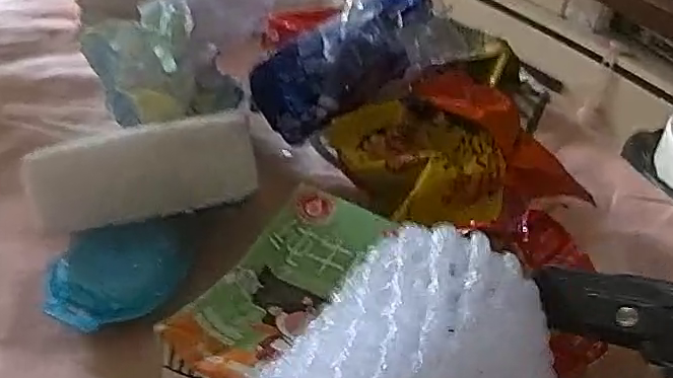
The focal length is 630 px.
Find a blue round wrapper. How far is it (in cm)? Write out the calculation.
Position in the image: (118, 272)
Opposite edges: (44, 290), (195, 261)
Apparent size = √((195 - 44)² + (290 - 261)²) = 154 px
Physical size ≈ 5.3 cm
Distance from the camera = focal length · physical size / apparent size = 630 · 5.3 / 154 = 21.7 cm
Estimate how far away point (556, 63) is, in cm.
113.6
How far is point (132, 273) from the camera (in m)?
0.203
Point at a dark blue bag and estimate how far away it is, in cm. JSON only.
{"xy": [343, 49], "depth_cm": 25.8}
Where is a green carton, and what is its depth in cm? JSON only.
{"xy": [264, 312], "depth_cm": 18.1}
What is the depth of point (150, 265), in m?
0.206
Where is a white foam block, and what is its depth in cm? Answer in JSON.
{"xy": [142, 175], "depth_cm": 20.1}
